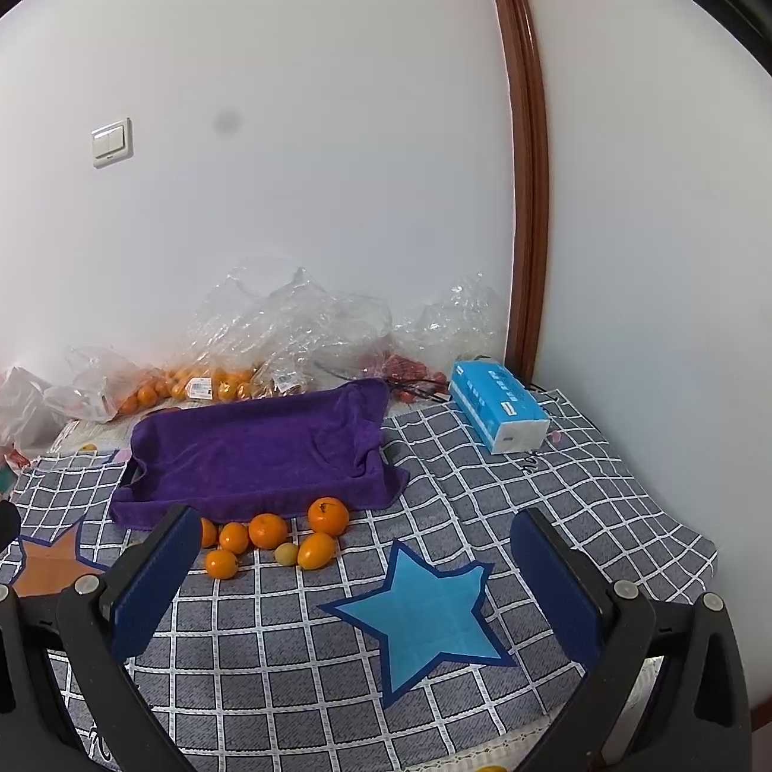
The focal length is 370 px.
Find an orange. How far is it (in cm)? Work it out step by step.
Position in the image: (327, 513)
Edge pixels: (308, 510), (349, 521)
Apparent size = sqrt((349 - 308)**2 + (521 - 510)**2) = 42 px
Real size ~ 4.3 cm
Distance from the camera = focal length * real size / apparent size = 370 * 4.3 / 42 = 37.9 cm
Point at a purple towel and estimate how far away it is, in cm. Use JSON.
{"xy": [238, 459], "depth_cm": 47.8}
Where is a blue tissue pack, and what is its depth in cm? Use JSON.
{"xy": [505, 416], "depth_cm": 43.6}
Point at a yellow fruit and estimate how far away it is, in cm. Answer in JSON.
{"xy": [318, 548], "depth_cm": 33.2}
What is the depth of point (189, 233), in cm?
56.4
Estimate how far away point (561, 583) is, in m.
0.074
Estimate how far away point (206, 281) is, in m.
0.614
